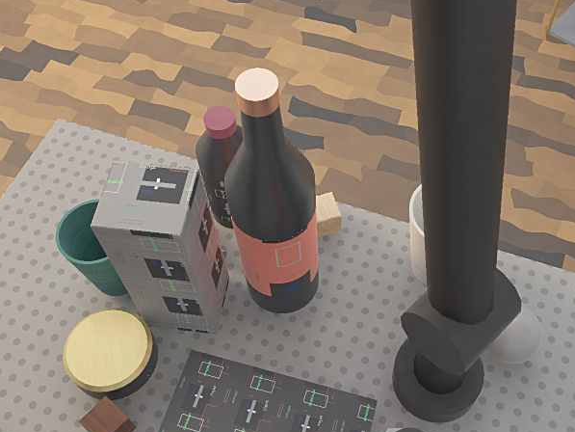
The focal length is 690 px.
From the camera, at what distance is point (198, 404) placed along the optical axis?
66.2cm

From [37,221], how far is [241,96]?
41.3cm

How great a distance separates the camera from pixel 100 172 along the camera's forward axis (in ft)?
2.712

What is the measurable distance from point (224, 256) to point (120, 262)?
16.7cm

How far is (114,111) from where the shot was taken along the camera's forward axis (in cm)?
201.3

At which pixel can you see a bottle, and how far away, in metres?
(272, 202), 0.551 metres

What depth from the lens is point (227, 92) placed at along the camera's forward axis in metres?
2.030

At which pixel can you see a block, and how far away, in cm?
[327, 215], 73.9 cm

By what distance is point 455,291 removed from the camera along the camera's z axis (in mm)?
470

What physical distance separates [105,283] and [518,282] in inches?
16.79

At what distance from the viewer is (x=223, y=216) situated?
75.6 cm

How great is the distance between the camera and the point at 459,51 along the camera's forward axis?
317 mm

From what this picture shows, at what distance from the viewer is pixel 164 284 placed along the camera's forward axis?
62.4cm

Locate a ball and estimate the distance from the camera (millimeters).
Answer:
(518, 339), 632 millimeters

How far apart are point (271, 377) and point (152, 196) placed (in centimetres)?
22.4

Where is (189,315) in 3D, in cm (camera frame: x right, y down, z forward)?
(-9.5, 9.7, 67.7)

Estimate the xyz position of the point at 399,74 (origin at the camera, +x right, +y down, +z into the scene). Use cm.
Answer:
(32.9, -41.5, 203.3)

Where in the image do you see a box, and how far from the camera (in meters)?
(164, 244), 0.557 meters
